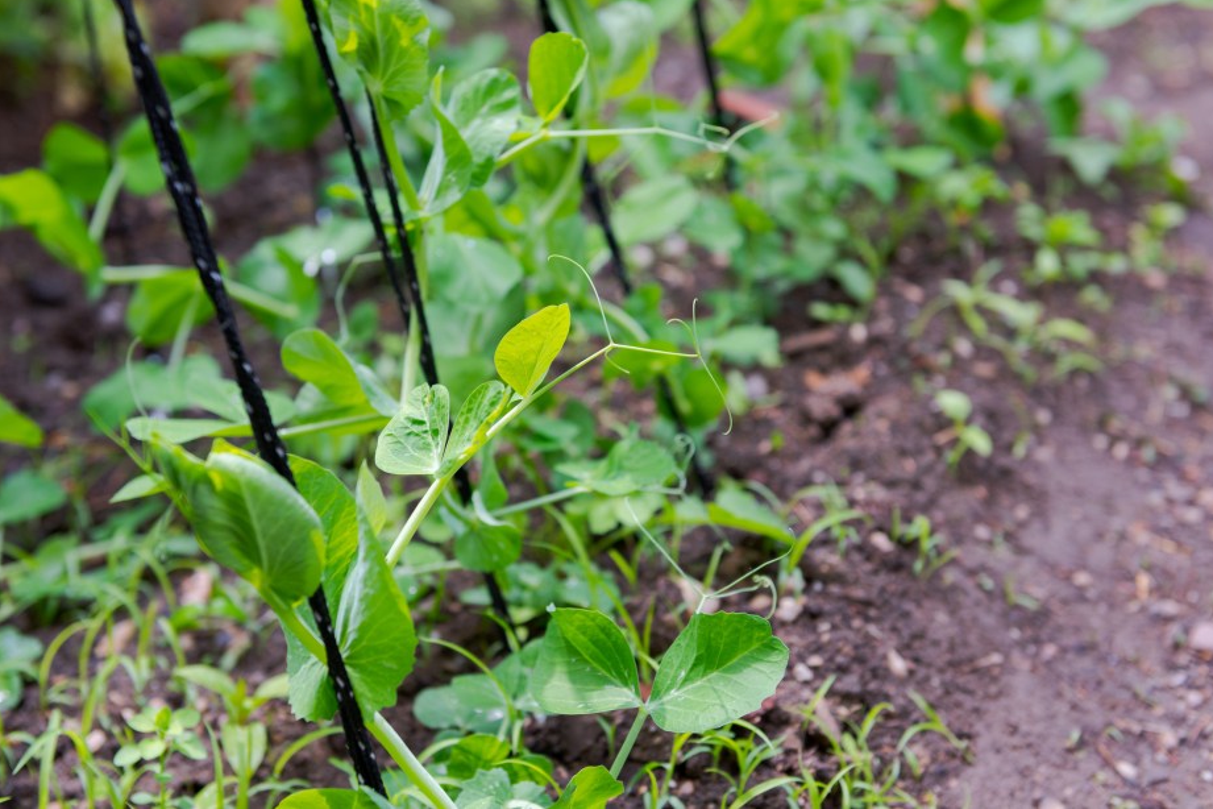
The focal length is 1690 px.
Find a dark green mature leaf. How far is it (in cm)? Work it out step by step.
Position in the image: (361, 639)
Opposite edges: (328, 717), (382, 547)
Size in pixels = sqrt((382 - 328)^2 + (717 - 547)^2) = 178 px
Real size: about 4.9 cm
Distance = focal length * real size / size in pixels = 1690 * 4.9 / 178 = 46.5 cm
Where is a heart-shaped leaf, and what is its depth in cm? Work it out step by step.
Position in the image: (717, 672)
Opposite edges: (652, 717), (772, 634)
Size in pixels = sqrt((772 - 652)^2 + (717 - 634)^2) = 146 px
Real size: about 4.2 cm
Distance = focal length * real size / size in pixels = 1690 * 4.2 / 146 = 48.6 cm
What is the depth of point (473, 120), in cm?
52.6
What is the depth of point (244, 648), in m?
0.625
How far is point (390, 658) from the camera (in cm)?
46.9
